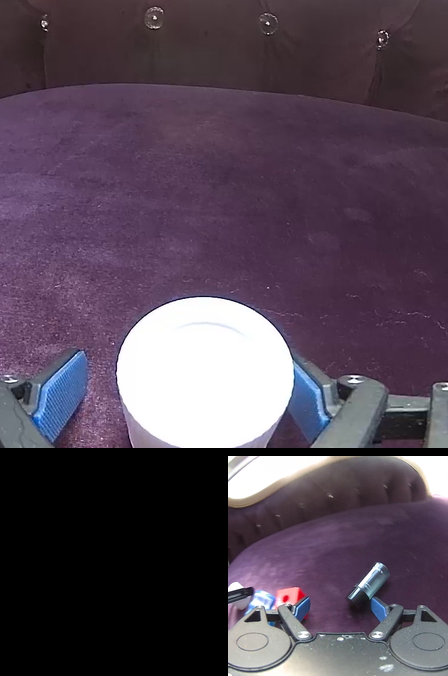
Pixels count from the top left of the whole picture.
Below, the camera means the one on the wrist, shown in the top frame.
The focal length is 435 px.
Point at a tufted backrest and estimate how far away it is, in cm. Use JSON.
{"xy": [239, 5], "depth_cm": 30.9}
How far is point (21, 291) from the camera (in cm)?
17.6
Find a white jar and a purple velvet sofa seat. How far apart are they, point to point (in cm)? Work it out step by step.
White jar: pixel (206, 389), depth ≈ 10.2 cm
Purple velvet sofa seat: pixel (239, 203), depth ≈ 21.9 cm
Offset in the image plane ≈ 6.4 cm
Depth offset = 21.9 - 10.2 = 11.7 cm
Distance = √(offset in the image plane² + depth offset²) = √(6.4² + 11.7²) = 13.3 cm
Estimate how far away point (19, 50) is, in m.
0.321
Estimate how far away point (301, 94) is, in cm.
33.4
